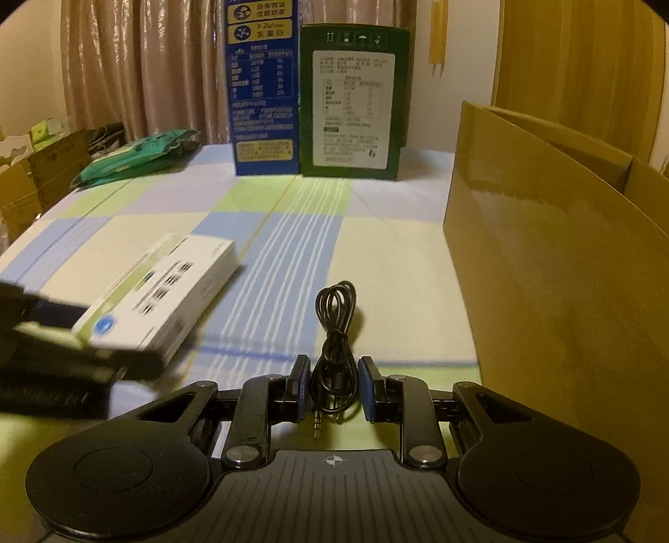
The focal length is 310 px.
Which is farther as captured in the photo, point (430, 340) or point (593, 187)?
point (430, 340)

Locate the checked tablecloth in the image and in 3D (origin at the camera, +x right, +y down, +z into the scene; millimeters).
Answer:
(376, 259), at (36, -24, 253)

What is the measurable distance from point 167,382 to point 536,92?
675mm

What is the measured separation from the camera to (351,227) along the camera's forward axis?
29.0 centimetres

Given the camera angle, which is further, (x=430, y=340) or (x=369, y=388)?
(x=430, y=340)

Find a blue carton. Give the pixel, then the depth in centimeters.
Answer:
[264,96], 32.2 centimeters

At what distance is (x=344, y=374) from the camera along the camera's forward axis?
136mm

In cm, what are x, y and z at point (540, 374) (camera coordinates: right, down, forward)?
(8.1, 3.3, 9.9)

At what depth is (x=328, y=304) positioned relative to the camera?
18.6 centimetres

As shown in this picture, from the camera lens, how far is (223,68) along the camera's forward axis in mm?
1005

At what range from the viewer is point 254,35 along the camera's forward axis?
0.878 ft

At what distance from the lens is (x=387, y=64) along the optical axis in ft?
0.92

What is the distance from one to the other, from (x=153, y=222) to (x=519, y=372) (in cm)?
35.8

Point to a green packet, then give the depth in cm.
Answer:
[138, 159], 39.9 cm

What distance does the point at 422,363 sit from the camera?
176mm

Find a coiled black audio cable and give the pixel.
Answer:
[335, 334]

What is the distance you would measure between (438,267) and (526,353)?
0.14 m

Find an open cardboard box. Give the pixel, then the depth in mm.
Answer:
[544,272], 103 mm

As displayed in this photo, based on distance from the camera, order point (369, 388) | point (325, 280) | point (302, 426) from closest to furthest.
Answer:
point (369, 388) < point (302, 426) < point (325, 280)

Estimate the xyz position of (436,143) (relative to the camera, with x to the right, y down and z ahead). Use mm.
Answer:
(305, -427, 817)

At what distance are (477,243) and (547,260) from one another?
0.304 feet

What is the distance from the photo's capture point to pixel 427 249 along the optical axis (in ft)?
0.87

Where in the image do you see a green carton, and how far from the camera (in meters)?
(353, 109), 0.323 meters
